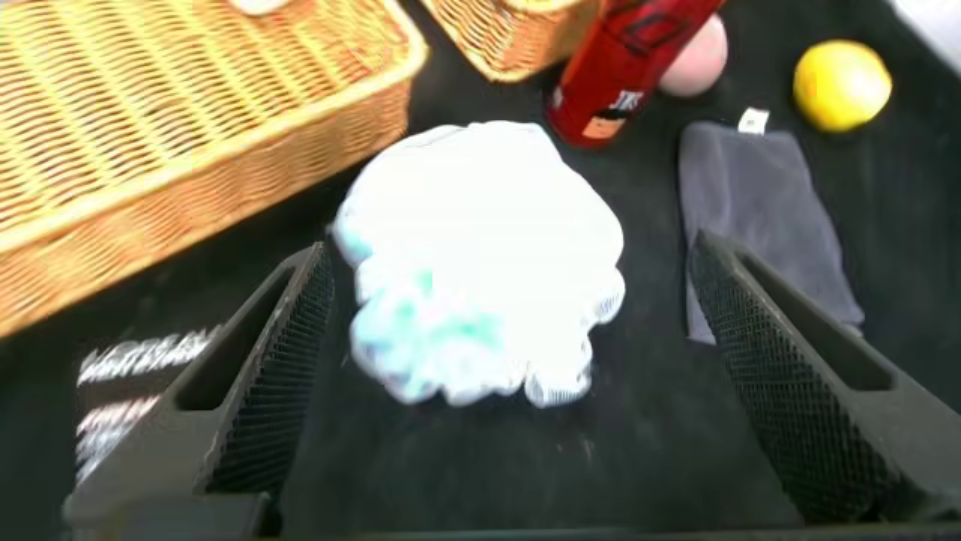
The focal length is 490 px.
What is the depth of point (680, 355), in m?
0.31
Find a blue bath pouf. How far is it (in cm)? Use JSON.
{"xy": [481, 263], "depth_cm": 19.9}
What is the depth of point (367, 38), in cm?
30.5
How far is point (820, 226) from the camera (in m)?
0.35
